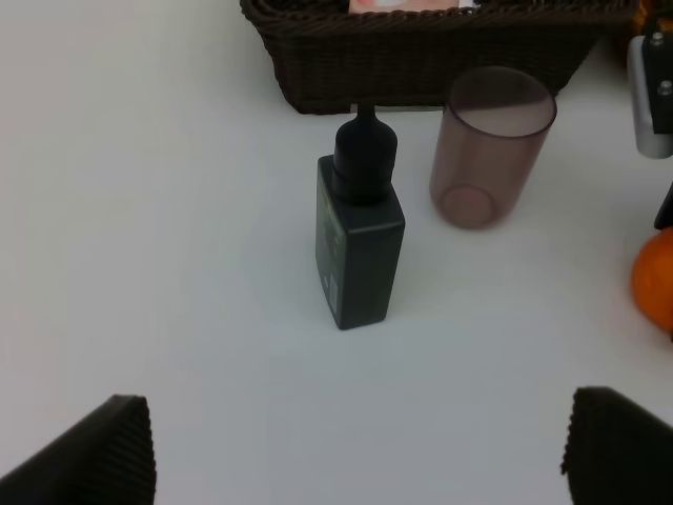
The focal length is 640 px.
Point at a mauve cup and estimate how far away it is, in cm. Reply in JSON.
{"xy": [498, 110], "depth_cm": 41.4}
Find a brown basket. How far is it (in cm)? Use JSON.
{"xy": [338, 58], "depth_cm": 47.0}
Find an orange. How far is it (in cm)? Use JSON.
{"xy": [653, 267], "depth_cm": 40.4}
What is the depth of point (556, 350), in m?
0.411
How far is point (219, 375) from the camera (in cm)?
38.9
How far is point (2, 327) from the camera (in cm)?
40.1
